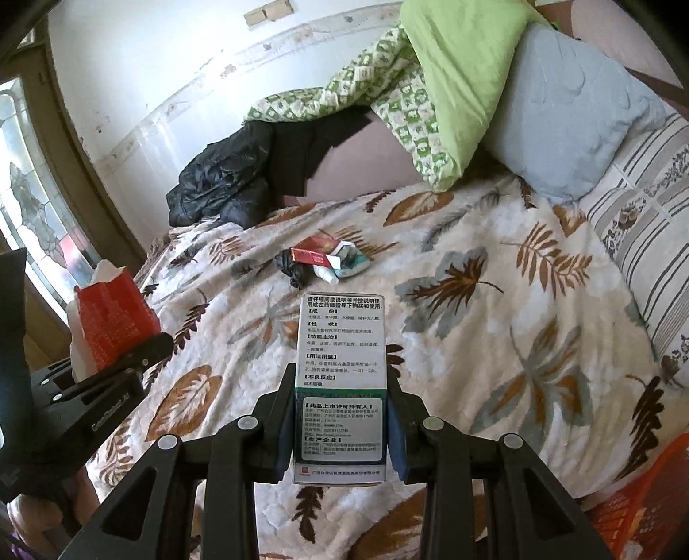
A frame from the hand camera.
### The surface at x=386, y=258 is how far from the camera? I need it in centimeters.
43.2 centimeters

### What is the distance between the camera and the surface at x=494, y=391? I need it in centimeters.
21.2 centimeters

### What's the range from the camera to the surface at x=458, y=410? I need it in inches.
8.3 inches

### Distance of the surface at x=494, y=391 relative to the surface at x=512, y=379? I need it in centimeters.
2.3 centimeters

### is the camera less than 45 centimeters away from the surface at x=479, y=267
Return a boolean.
true

